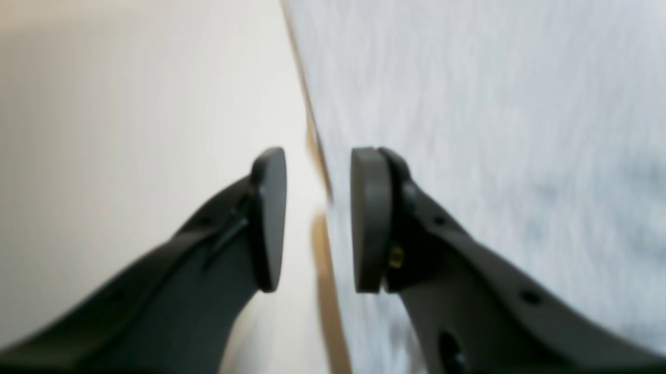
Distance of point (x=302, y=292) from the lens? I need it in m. The z-distance from the camera to point (x=302, y=292) is 0.221 meters.
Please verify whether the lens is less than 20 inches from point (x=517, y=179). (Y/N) Y
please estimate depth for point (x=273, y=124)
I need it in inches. The distance between the lens and point (x=273, y=124) is 9.8 inches.
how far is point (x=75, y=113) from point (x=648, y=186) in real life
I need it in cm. The actual distance between point (x=648, y=186) and point (x=75, y=113) is close to 41.8 centimeters.
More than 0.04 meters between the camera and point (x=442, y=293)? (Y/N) Y
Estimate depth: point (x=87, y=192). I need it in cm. The z-distance from the camera to point (x=87, y=192) is 27.6 centimeters.
